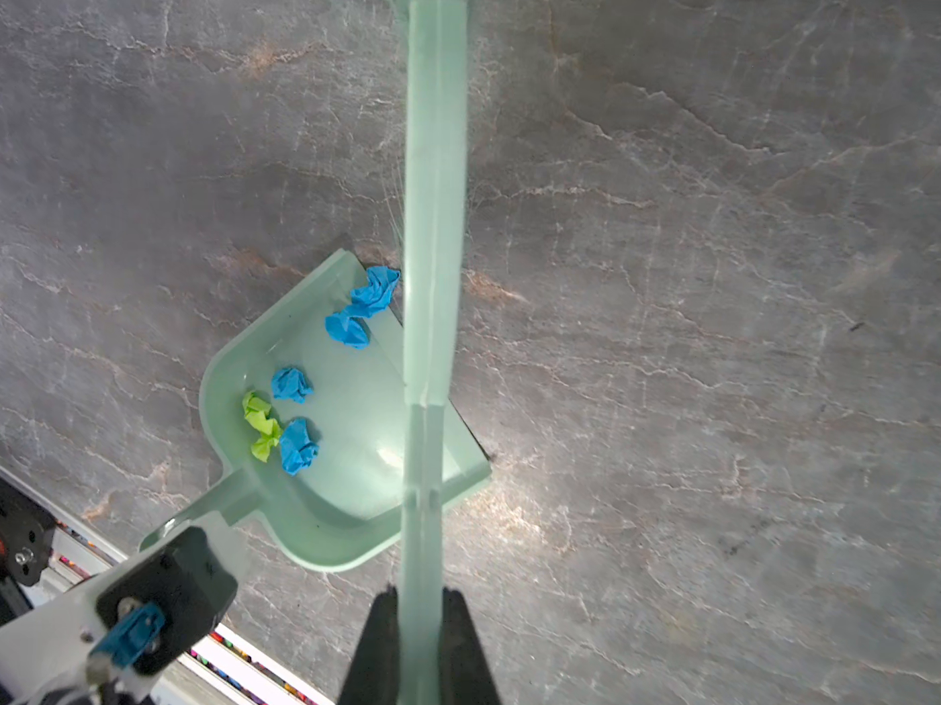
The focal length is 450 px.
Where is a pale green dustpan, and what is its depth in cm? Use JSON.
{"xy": [328, 511], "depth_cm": 29.1}
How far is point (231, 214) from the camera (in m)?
0.268
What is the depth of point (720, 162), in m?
0.200
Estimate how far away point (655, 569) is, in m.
0.246
